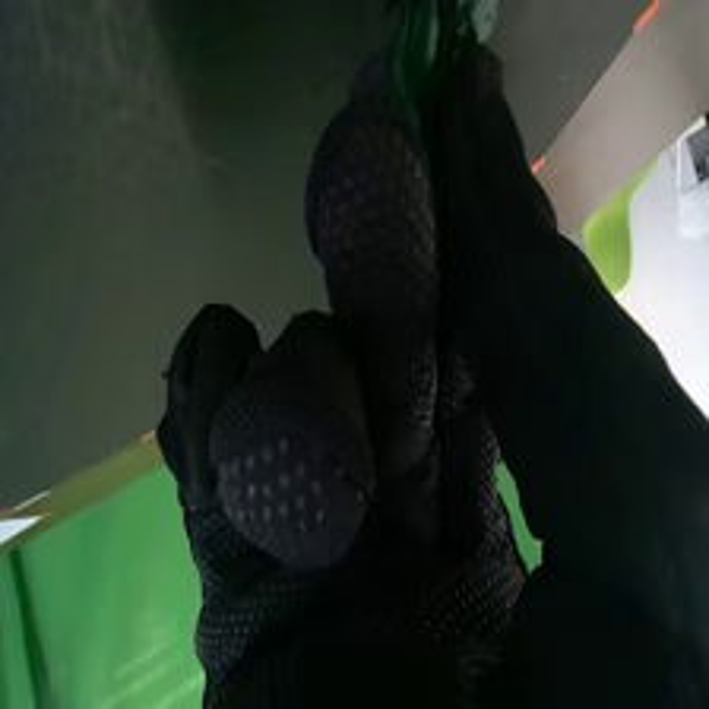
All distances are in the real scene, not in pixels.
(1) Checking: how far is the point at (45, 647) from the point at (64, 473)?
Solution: 118.2 cm
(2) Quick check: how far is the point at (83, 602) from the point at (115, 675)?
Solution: 16.3 cm
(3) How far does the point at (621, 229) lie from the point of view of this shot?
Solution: 252.4 cm
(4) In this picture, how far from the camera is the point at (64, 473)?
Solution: 27.9 cm
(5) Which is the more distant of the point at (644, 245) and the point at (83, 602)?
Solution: the point at (644, 245)
